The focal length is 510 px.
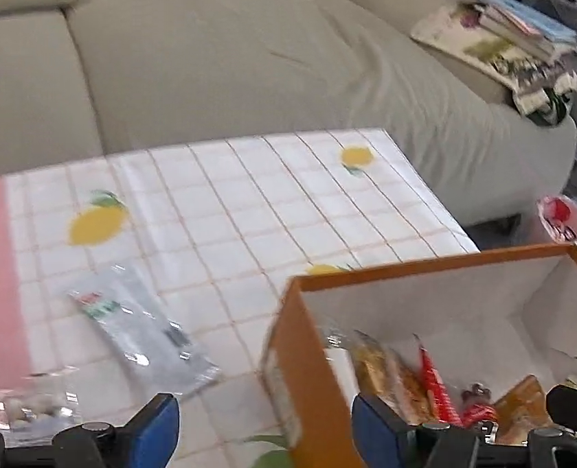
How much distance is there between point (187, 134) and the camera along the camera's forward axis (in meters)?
0.605

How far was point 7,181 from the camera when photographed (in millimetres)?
478

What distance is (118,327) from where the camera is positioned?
0.373 m

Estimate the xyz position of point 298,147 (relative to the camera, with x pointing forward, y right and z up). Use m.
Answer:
(0.622, 0.013, 0.107)

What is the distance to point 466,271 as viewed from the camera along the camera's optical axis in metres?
0.379

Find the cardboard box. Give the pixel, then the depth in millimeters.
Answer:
(318, 401), 282 millimeters

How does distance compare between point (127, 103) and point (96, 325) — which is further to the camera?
point (127, 103)

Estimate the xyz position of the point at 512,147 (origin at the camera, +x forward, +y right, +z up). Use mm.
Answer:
(908, 427, 173)

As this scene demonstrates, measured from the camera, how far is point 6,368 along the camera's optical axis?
0.332 metres

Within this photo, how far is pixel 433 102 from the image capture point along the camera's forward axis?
82.9 centimetres

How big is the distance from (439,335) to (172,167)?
324 mm

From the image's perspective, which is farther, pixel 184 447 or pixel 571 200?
pixel 571 200

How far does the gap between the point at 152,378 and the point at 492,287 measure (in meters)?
0.287

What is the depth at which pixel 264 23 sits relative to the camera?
0.860 m

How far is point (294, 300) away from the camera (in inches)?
12.12

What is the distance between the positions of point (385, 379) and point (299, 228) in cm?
22.0

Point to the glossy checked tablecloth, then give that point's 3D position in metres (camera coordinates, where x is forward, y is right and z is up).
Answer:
[263,209], at (0.523, -0.025, 0.025)

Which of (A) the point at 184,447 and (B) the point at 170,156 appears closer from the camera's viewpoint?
(A) the point at 184,447

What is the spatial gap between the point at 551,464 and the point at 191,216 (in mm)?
445
